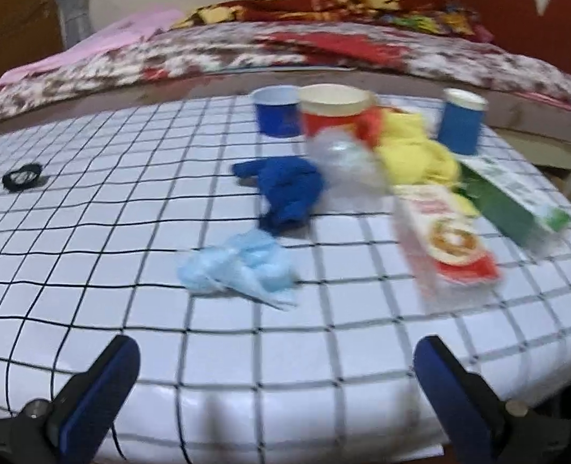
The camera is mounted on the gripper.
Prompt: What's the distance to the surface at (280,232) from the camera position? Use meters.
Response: approximately 0.268 metres

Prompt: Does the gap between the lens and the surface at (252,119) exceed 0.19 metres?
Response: yes

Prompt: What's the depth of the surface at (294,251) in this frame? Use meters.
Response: approximately 0.252 metres

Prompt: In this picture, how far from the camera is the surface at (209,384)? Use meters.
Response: approximately 0.168 metres

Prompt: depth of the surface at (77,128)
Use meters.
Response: approximately 0.483 metres

